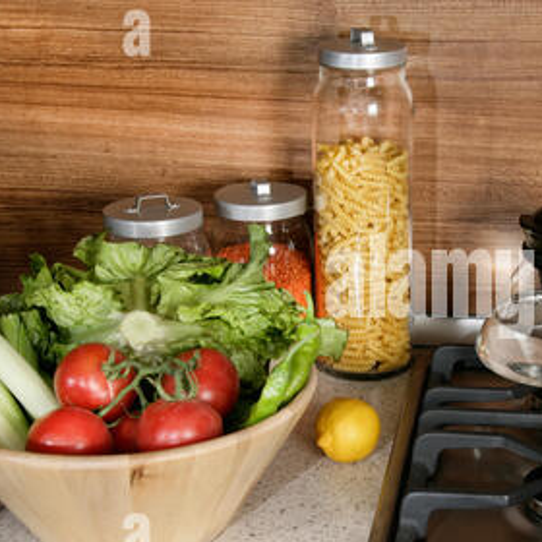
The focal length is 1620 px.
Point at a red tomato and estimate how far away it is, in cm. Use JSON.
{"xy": [70, 432], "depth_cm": 130.8}
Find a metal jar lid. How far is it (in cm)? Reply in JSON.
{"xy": [153, 215], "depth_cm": 157.2}
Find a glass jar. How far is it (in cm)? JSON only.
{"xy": [362, 200], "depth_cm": 162.4}
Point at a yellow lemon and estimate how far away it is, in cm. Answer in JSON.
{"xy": [347, 430], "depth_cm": 148.9}
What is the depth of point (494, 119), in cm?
168.4
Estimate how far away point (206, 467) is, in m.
1.311
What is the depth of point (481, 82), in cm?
167.1
